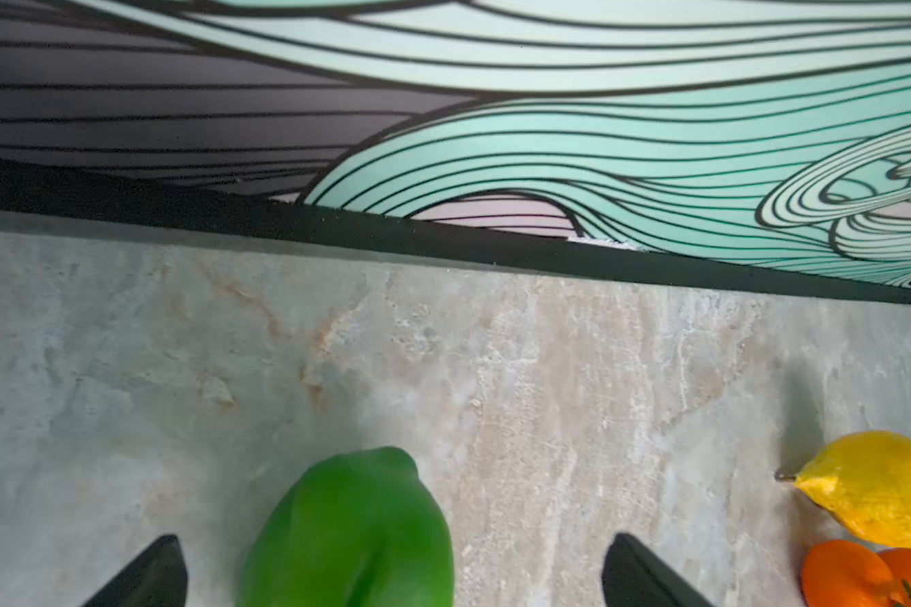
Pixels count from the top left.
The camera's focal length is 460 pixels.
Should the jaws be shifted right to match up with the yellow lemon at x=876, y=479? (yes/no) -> yes
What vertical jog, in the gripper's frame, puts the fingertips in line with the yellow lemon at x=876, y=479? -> It's 9.5 centimeters down in the gripper's frame.
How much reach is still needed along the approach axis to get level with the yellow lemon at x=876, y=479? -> Around 10.1 centimeters forward.
